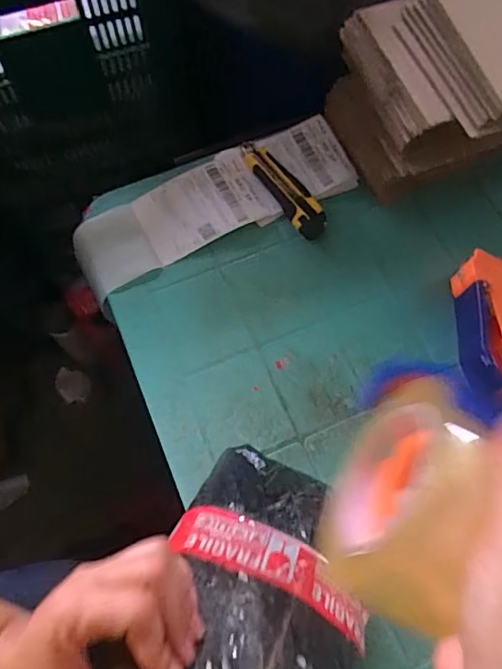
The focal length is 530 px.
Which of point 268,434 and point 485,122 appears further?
point 268,434

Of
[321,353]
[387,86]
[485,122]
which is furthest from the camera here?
[321,353]

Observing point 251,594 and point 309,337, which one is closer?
point 251,594

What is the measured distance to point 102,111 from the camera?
2.510 feet

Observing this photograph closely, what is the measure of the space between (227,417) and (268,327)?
0.363 feet

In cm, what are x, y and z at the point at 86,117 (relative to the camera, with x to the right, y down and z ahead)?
(-24.2, -32.1, 76.4)

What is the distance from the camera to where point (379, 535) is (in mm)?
254

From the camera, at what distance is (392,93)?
51.4 centimetres

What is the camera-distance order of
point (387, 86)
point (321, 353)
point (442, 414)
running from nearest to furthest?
point (442, 414)
point (387, 86)
point (321, 353)

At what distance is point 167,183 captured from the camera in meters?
0.655

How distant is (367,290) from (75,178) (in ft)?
1.705

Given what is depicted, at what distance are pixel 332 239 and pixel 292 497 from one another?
337 millimetres

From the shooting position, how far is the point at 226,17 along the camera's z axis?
703 mm

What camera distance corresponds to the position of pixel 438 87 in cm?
48.2

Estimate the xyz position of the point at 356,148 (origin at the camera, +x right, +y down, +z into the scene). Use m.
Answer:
(0.127, -0.225, 0.632)

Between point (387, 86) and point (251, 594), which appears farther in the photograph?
point (387, 86)

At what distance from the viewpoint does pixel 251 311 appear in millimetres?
603

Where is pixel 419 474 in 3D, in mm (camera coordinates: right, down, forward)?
(80, 66, 254)

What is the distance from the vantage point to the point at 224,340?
0.590 meters

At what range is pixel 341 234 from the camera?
0.648 meters

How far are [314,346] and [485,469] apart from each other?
1.202 ft

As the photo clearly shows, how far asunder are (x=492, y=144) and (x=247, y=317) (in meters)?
0.342

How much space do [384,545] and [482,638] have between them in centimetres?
5.8
